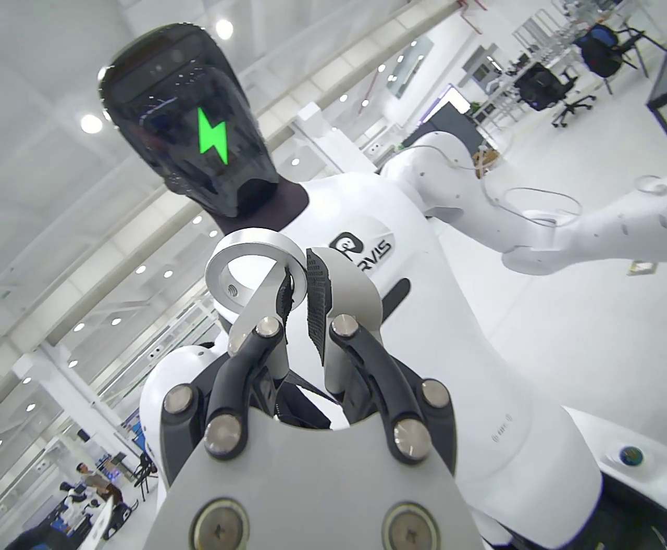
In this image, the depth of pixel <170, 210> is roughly 4.54 meters.
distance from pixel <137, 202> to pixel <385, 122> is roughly 5.82 meters
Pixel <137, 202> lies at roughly 4.56 meters from the camera.
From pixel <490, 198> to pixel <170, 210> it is 5.19 meters.
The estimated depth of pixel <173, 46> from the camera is 0.25 meters.
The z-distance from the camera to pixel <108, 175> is 3.84 meters.
